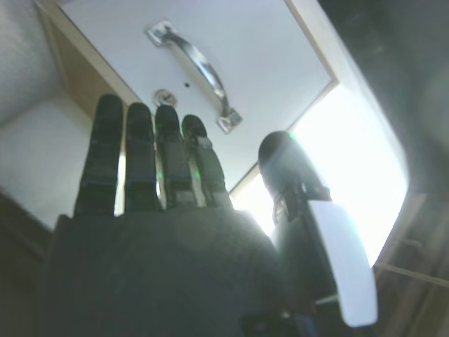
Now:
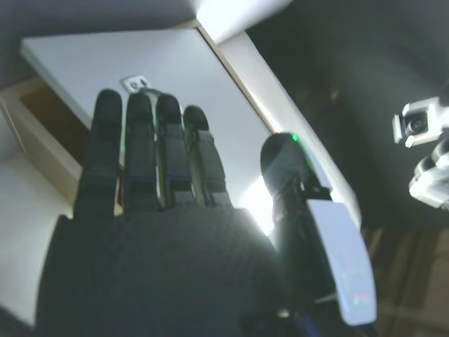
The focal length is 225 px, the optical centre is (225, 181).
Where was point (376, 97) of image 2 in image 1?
[444, 35]
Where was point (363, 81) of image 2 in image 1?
[429, 15]
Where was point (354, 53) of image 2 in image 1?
out of view
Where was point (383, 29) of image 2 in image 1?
out of view
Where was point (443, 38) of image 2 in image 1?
out of view
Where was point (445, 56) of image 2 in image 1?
out of view
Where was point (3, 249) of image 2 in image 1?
[49, 188]
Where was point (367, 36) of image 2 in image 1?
out of view
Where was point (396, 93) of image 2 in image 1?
out of view
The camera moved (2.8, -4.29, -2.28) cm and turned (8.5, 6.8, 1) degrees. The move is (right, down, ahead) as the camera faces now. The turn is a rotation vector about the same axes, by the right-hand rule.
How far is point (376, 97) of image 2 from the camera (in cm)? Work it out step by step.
In image 1: (444, 35)
Lens distortion: too large to triangulate
Depth by eye ≈ 68.7 cm
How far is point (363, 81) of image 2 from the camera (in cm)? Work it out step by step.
In image 1: (429, 15)
Lens distortion: too large to triangulate
Depth by eye ≈ 67.9 cm
